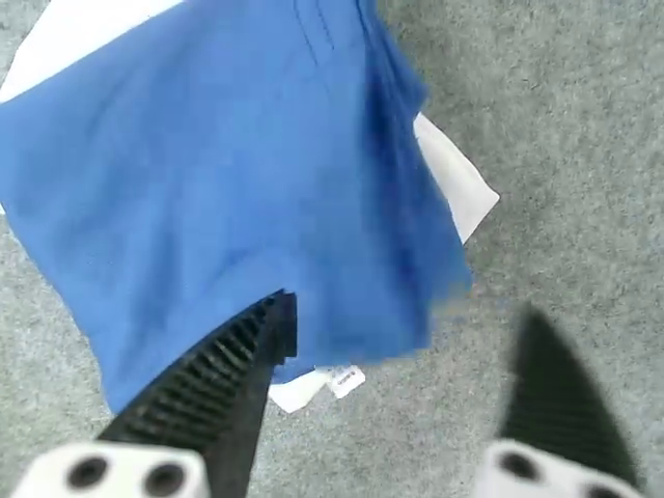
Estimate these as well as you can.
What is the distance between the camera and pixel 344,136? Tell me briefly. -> Depth: 17.2 cm.
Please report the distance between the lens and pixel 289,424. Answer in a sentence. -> I'd estimate 24.7 cm.
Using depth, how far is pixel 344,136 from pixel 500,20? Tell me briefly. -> 7.9 cm or so.
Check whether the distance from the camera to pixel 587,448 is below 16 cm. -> Yes.
